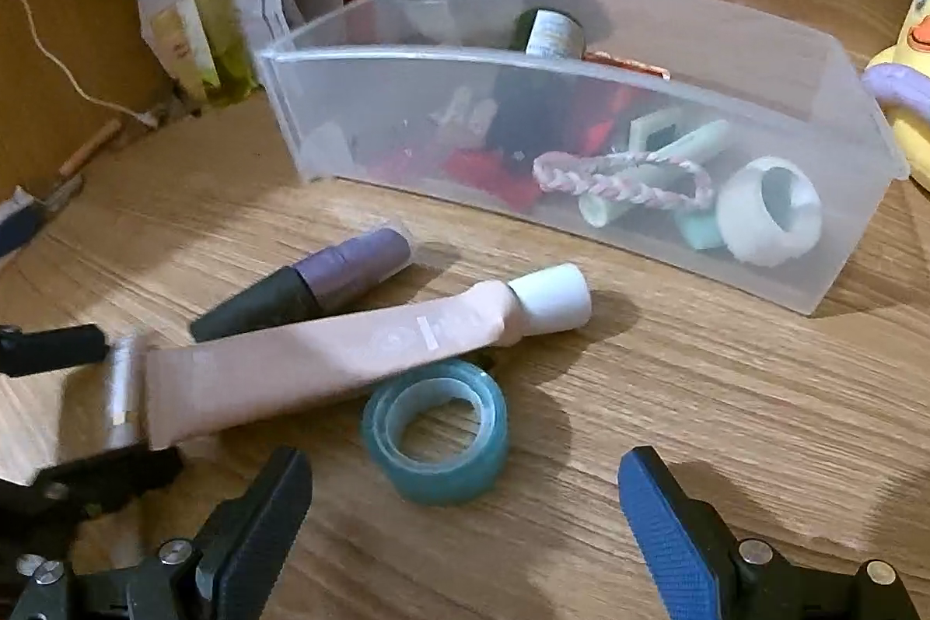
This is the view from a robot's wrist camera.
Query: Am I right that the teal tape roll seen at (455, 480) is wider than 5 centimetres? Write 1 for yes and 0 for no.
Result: 0
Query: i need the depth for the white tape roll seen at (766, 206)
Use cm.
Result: 12.9 centimetres
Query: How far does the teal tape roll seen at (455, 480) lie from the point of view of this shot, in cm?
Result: 11.8 centimetres
